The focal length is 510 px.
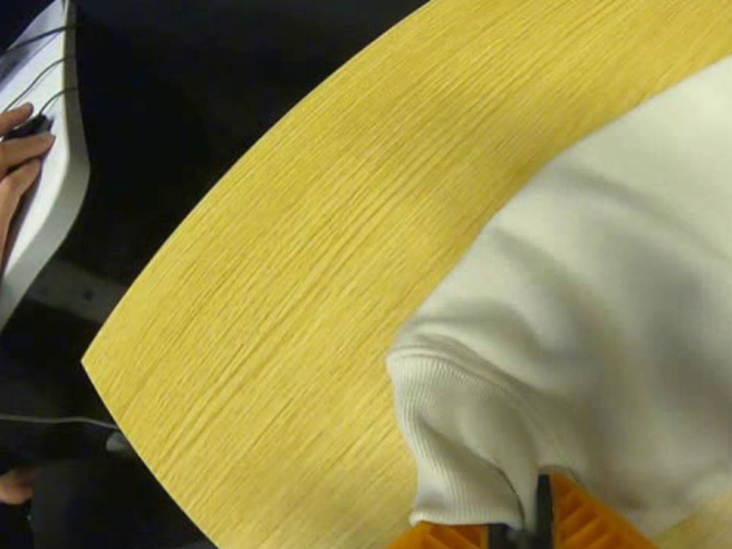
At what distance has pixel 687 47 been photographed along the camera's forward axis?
16.9 centimetres

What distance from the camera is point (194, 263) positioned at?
21.6cm

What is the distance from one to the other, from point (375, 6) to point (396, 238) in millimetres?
583

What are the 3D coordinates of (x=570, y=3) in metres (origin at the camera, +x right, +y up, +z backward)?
(0.089, 0.156, -0.197)

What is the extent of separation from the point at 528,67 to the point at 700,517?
0.217m

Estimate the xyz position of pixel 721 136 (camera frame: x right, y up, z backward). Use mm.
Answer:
(132, 63, -147)

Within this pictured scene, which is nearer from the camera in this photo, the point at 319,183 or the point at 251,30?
the point at 319,183

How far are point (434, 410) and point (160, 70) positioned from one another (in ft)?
2.330

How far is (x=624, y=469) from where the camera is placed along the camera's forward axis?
0.132 meters

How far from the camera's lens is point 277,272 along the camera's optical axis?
7.82 inches

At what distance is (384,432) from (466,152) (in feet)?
0.406

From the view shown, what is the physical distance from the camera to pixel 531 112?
0.605 ft

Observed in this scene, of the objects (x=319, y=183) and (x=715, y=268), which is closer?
(x=715, y=268)

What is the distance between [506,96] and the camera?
0.190 meters

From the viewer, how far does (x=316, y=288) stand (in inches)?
7.50

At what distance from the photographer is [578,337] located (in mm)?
147

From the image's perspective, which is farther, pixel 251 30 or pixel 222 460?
pixel 251 30

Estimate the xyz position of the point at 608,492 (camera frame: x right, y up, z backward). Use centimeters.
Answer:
(7.4, -8.2, -13.2)

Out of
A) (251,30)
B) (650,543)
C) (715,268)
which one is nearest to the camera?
(650,543)

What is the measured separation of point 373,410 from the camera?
16.8cm

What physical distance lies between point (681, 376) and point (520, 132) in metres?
0.123

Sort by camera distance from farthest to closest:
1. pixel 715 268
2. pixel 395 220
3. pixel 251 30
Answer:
pixel 251 30 → pixel 395 220 → pixel 715 268

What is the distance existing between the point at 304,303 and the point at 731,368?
15.6 cm
